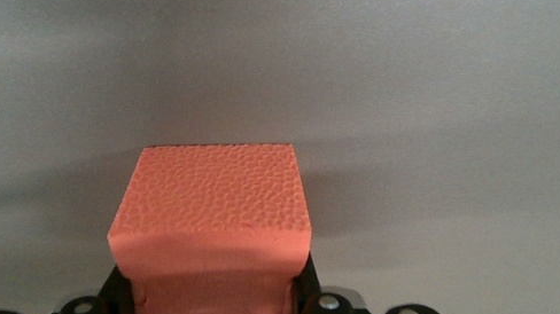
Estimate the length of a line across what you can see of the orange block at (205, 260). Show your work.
Actual size ≈ 5.6 cm
Edge pixels: (115, 260), (305, 260)
Size in pixels = 305 − 115 = 190 px
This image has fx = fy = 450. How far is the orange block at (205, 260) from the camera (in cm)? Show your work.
Distance = focal length × actual size ÷ size in pixels = 450 × 5.6 ÷ 190 = 13.3 cm
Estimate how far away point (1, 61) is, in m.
0.169
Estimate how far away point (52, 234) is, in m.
0.195
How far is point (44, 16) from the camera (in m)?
0.164
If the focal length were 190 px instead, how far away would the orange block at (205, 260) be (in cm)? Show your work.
Distance = focal length × actual size ÷ size in pixels = 190 × 5.6 ÷ 190 = 5.6 cm
